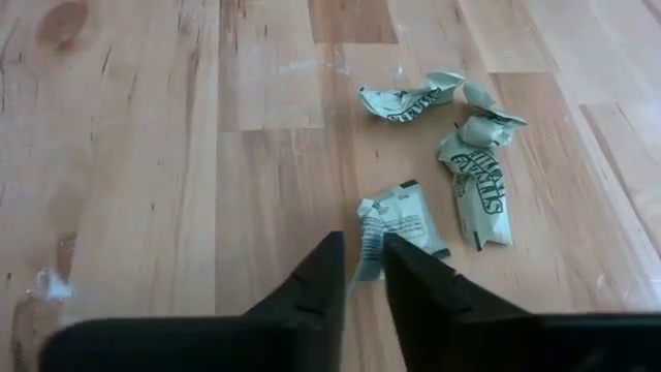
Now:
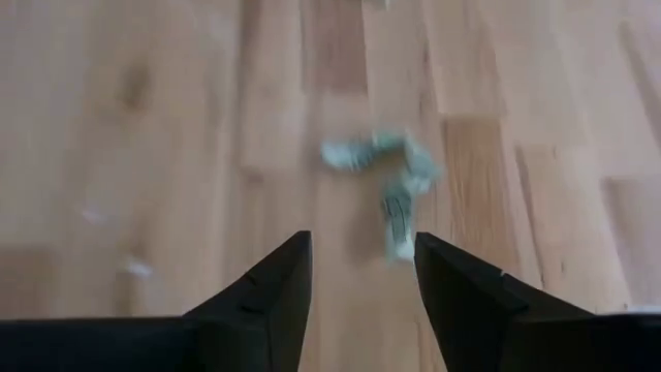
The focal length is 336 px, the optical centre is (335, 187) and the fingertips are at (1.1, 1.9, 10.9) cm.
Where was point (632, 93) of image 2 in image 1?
out of view
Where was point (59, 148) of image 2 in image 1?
out of view
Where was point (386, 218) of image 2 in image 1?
[458, 180]
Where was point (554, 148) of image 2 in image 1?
[619, 106]
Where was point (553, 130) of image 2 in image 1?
[612, 88]
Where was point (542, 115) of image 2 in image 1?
[596, 72]
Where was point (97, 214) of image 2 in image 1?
out of view
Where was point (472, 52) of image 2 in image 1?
[505, 10]
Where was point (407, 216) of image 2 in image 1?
[498, 177]
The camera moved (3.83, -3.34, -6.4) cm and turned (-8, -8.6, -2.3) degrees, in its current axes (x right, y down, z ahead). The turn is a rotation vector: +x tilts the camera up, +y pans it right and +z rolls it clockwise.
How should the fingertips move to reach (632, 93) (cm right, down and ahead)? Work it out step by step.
Match in image 1: out of view, so can't triangulate
Depth by eye ≈ 21.6 cm
Right of the camera ≈ 19.3 cm
Down from the camera ≈ -6.1 cm
Offset = (right, down, depth) - fingertips = (19.3, -6.1, 21.6) - (1.1, 1.9, 10.9) = (18.2, -8.0, 10.7) cm
If I closed now, would that point be between the fingertips? no
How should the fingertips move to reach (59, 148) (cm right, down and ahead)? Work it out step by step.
Match in image 1: out of view, so can't triangulate
Depth by eye ≈ 19.9 cm
Right of the camera ≈ -16.6 cm
Down from the camera ≈ -2.4 cm
Offset = (right, down, depth) - fingertips = (-16.6, -2.4, 19.9) - (1.1, 1.9, 10.9) = (-17.7, -4.3, 9.0) cm
If I closed now, would that point be between the fingertips? no
